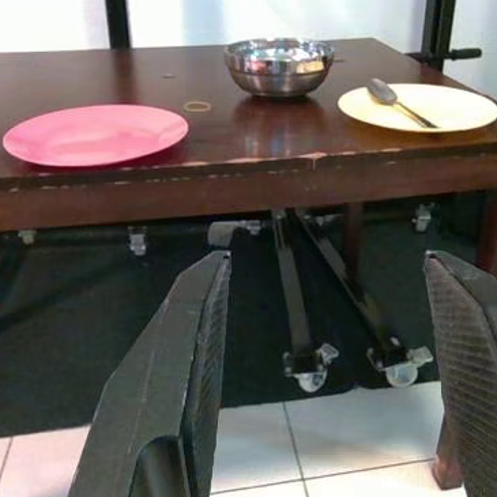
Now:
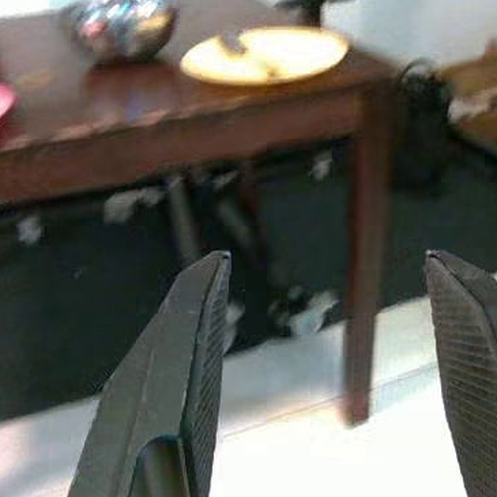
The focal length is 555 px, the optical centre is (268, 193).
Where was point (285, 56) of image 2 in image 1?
[437, 110]
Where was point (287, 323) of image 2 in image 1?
[383, 372]
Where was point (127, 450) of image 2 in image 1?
on the gripper
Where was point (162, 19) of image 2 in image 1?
[320, 64]
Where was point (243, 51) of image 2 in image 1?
[394, 100]
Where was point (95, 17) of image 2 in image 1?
[258, 55]
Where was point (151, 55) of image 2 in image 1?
[303, 95]
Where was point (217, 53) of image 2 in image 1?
[370, 100]
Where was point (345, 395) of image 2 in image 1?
[439, 456]
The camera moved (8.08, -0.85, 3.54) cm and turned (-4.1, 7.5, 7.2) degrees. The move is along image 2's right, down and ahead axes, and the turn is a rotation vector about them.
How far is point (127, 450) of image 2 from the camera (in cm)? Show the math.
In image 1: it moves with the camera, so can't triangulate
Depth by eye ≈ 6.5 cm
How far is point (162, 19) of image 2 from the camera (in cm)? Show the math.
In image 1: (320, 64)
Lens distortion: small
Corrected for the turn = (320, 64) rotated by (4.1, -7.5, -7.2) degrees = (228, 21)
Disparity in x = 228 − 162 = 66 px
Pixels from centre = 228 − 268 = -40 px
Depth = (focal length × move right − pixels from centre × move ahead) ÷ disparity = (555 × 8.08 − (-40) × 3.54) ÷ 66 = (4484.4 − (-141.6)) ÷ 66 = 4626 ÷ 66 = 70.1 cm
